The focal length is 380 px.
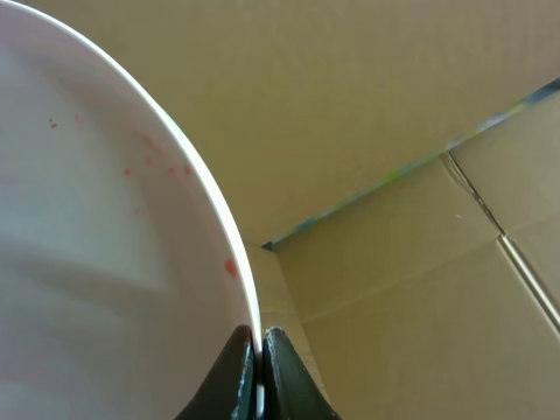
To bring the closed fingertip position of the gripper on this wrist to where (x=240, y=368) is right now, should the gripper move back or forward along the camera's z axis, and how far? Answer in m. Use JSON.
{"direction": "back", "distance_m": 0.025}

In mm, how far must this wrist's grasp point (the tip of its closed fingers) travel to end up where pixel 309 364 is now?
714

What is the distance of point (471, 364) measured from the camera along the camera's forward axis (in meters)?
0.614

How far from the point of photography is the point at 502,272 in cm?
62.0

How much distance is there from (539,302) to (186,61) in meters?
0.606

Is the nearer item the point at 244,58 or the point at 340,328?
the point at 244,58

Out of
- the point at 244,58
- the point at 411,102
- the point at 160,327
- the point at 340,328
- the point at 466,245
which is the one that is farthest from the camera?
the point at 340,328

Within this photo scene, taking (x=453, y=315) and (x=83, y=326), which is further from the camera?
(x=453, y=315)

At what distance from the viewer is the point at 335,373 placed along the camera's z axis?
0.736m

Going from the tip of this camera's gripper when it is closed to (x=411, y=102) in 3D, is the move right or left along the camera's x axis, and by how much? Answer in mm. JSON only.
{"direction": "right", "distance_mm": 202}

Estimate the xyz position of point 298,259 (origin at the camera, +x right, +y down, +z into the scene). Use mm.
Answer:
(38, 109, 839)

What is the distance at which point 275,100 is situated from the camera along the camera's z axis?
1.708ft

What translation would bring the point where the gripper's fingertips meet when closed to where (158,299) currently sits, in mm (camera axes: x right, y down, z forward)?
(-33, -6, 24)

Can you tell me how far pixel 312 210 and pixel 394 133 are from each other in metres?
0.221

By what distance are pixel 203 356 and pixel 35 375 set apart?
71 millimetres

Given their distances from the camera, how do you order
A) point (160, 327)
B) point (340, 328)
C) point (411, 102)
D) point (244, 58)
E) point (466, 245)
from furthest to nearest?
point (340, 328) > point (466, 245) > point (411, 102) > point (244, 58) > point (160, 327)

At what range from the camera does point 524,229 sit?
2.015 ft

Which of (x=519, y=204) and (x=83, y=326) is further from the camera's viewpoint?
(x=519, y=204)

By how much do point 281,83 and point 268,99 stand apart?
0.096 feet

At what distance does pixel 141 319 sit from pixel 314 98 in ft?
1.514

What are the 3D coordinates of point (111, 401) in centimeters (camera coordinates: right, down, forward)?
(-5.9, 6.7, 12.8)

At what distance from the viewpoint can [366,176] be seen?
71.2 cm

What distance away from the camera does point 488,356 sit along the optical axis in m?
0.605

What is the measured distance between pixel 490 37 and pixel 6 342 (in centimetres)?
60.4

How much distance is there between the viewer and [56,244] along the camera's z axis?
0.123 meters

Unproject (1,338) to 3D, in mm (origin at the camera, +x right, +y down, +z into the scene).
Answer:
(-103, 48, 133)

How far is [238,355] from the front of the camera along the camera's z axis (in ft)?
0.247
